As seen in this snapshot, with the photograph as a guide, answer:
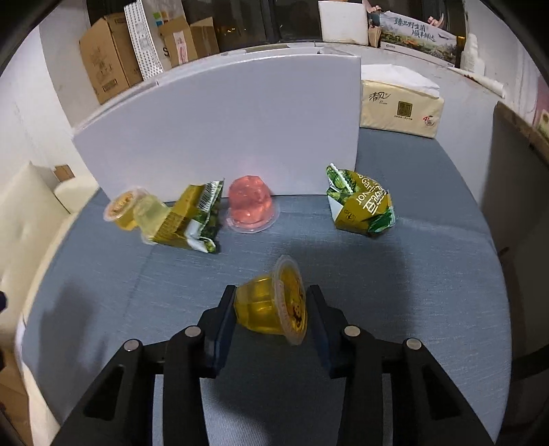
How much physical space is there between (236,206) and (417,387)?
0.156 meters

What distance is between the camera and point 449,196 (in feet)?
0.535

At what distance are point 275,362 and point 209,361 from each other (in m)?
0.056

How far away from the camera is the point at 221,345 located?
73 mm

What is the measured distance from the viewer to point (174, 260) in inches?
6.30

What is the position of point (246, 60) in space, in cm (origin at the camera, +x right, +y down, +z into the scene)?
(-1.5, -10.7, 9.4)

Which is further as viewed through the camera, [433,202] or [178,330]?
[433,202]

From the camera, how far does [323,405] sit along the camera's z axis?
0.087m

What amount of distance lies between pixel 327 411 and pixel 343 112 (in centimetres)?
18.3

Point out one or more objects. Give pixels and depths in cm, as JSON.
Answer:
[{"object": "pink jelly cup", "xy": [250, 204], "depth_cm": 15.8}, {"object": "yellow jelly cup", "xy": [271, 305], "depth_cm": 9.5}, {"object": "tissue pack", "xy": [400, 105], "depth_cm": 20.9}]

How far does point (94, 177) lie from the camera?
0.178 metres

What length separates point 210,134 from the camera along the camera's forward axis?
140mm

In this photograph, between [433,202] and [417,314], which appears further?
[433,202]

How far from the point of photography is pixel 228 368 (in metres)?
0.107

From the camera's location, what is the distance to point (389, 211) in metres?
0.130

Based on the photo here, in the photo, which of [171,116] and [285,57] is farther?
[171,116]

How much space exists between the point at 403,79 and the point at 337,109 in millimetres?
194

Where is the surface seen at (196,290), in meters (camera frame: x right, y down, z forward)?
(-0.053, 0.038, 0.142)
